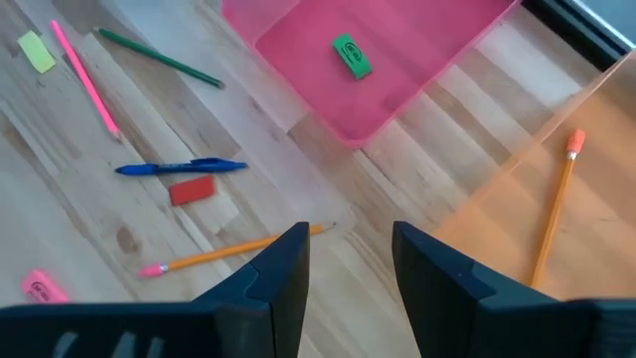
> To line the blue pen seen at (211, 164) up horizontally with the orange pencil seen at (577, 139) in the image, which way should it slide, right or left?
right
> Always grabbing the leftmost remaining item in view, which of the green eraser seen at (352, 55) or the orange pencil seen at (577, 139) gets picked second?
the orange pencil
> To make the green eraser seen at (352, 55) bump the red block seen at (191, 190) by a sideways shove, should the shove go leftward or rightward, as the camera sees it?
leftward
> Where would you grab the blue pen seen at (211, 164), its left or right side, to pull it out toward the nearest side edge of the image?
left
> To slide the red block seen at (191, 190) away from the centre of the photo, which side of it should I push, right or left?
right
